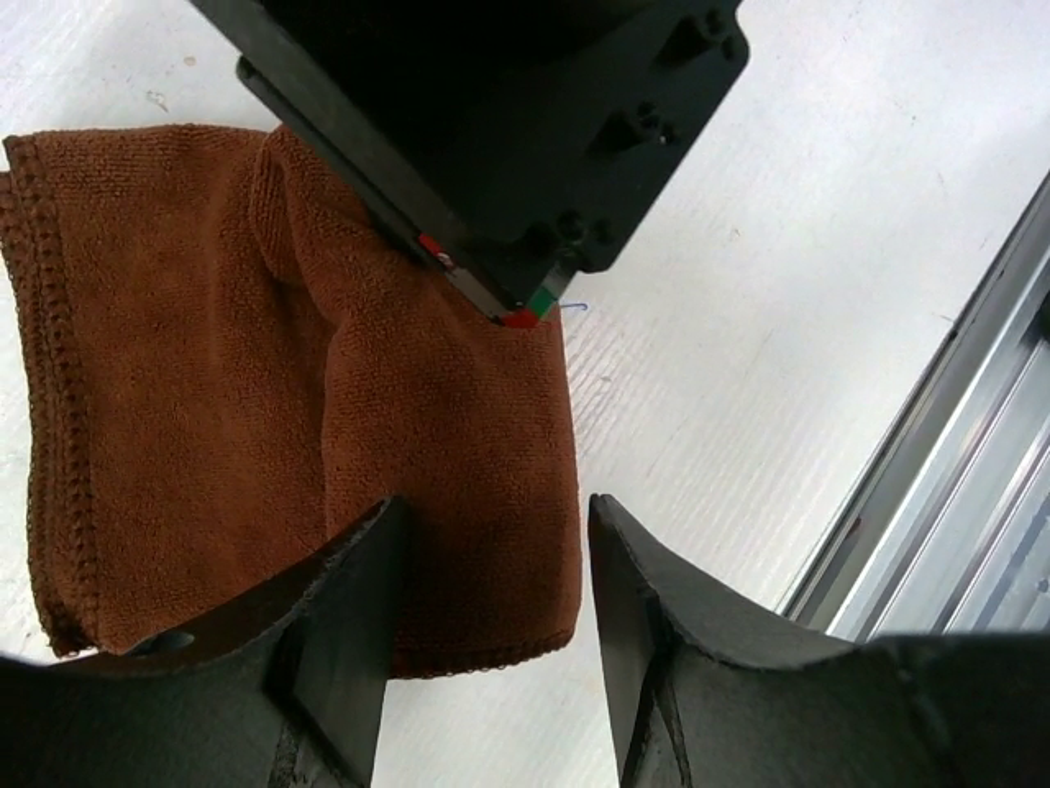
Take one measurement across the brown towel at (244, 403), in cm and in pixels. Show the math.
Actual size ≈ 14.2 cm
Edges: (31, 415), (567, 387)
Size in the image = √((567 − 31)² + (415 − 387)²) = 537 px
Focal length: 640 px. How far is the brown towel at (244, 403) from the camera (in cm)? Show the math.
Depth = focal length × actual size ÷ size in the image = 640 × 14.2 ÷ 537 = 16.9 cm
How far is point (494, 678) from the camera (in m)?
0.217
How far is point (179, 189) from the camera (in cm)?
17.0
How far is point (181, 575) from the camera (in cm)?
17.7
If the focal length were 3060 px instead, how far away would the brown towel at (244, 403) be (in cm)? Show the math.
Depth = focal length × actual size ÷ size in the image = 3060 × 14.2 ÷ 537 = 80.9 cm
